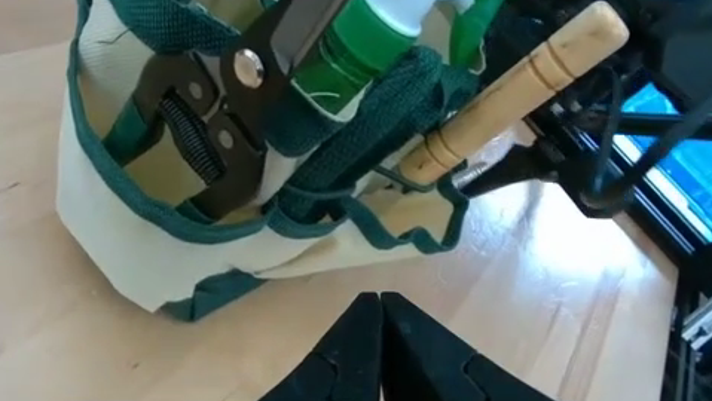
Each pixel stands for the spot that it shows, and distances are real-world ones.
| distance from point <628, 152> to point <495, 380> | 605 mm |
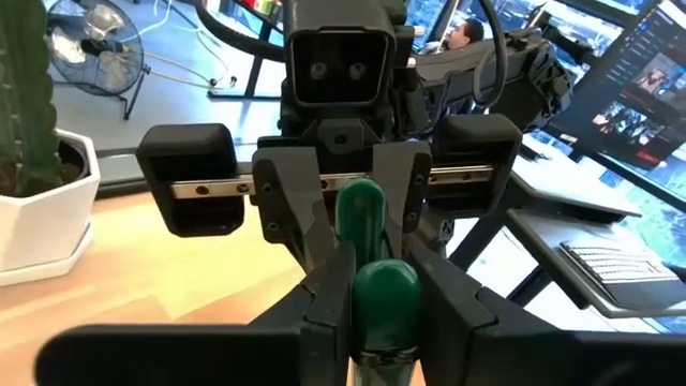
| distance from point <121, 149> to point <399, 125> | 2104 mm |
